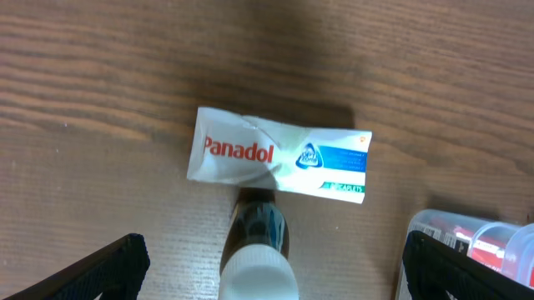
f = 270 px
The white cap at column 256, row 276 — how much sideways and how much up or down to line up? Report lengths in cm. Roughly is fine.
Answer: left 0; down 1
